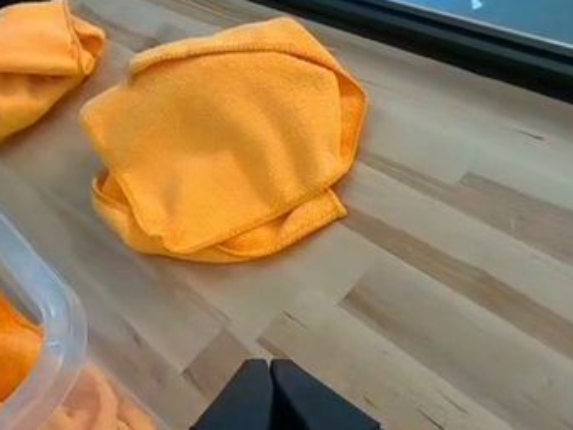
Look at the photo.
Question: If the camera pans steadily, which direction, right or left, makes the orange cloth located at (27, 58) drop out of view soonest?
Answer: right

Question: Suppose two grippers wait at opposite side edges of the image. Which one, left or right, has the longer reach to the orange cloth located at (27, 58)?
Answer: right

